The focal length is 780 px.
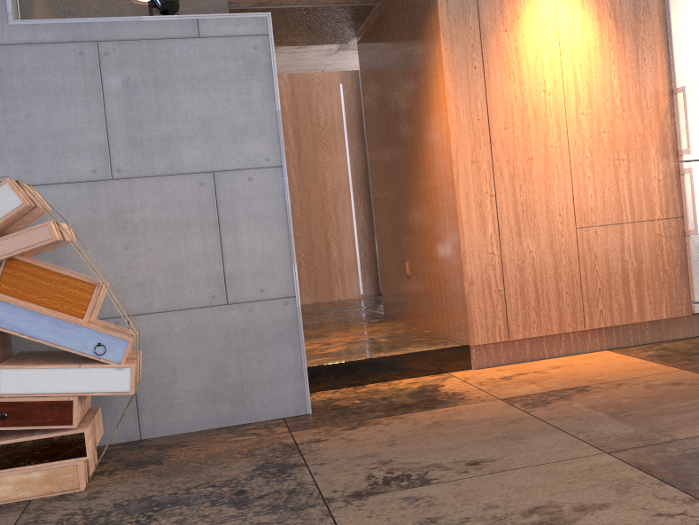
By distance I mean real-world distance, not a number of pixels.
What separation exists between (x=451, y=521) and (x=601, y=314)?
9.67ft

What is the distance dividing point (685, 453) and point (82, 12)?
351 cm

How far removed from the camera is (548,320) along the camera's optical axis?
5.01 metres

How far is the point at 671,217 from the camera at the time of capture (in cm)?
517

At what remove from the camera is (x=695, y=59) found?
512 cm

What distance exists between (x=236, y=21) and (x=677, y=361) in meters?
3.15

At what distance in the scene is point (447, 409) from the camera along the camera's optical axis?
3993 millimetres

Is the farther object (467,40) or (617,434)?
(467,40)

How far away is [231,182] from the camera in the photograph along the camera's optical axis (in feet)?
13.6

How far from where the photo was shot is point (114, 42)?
4020 millimetres

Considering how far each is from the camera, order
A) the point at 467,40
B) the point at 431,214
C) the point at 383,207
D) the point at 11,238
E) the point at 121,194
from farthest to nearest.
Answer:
the point at 383,207 > the point at 431,214 > the point at 467,40 > the point at 121,194 > the point at 11,238

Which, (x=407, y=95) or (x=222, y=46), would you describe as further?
(x=407, y=95)

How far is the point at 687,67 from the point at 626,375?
221 centimetres

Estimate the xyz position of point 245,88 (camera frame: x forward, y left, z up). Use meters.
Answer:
(4.14, 0.54, 0.91)

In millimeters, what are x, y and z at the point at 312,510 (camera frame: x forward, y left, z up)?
(2749, 127, -860)

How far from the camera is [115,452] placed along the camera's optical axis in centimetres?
387

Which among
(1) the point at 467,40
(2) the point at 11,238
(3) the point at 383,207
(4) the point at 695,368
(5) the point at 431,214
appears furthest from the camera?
(3) the point at 383,207

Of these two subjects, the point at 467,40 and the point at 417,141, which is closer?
the point at 467,40

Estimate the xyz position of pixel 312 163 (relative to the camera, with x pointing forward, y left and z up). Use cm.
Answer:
(917, 43, 115)

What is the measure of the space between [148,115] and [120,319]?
1.05 meters

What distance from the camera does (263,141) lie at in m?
4.17

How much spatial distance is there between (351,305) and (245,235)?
4.38 metres

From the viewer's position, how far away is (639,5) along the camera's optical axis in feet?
16.7
